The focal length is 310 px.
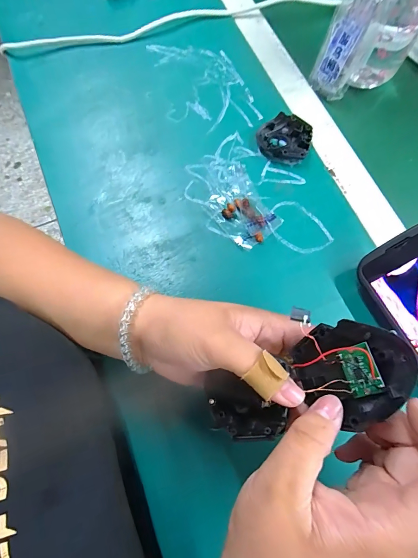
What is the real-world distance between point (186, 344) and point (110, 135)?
31.6 cm

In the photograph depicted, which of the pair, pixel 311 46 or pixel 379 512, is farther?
pixel 311 46

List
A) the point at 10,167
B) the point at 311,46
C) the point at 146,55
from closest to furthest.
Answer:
the point at 146,55 → the point at 311,46 → the point at 10,167

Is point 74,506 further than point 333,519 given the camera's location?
Yes

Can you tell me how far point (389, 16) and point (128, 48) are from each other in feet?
1.011

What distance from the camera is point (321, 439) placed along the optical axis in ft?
0.484

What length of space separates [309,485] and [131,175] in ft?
1.094

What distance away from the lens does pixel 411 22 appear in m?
0.340

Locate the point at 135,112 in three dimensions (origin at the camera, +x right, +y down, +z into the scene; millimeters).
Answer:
(-94, -208, 398)

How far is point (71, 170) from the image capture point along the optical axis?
14.35 inches

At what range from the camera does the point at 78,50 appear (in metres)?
0.422

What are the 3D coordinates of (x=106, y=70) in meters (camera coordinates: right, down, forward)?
(-0.135, -0.273, 0.417)

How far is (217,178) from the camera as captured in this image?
1.163 ft

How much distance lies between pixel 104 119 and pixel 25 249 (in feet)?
0.773

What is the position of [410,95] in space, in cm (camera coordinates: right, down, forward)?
(25.9, -23.5, 41.5)

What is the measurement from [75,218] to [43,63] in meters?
0.242

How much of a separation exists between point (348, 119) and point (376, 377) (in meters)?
0.400

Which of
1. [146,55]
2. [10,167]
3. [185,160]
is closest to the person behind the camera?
[185,160]

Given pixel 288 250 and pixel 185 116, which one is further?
pixel 185 116

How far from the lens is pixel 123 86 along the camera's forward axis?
40.9 centimetres

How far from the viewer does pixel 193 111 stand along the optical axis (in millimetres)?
387

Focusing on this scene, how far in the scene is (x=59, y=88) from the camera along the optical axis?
0.409 metres

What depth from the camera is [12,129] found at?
1.288 metres
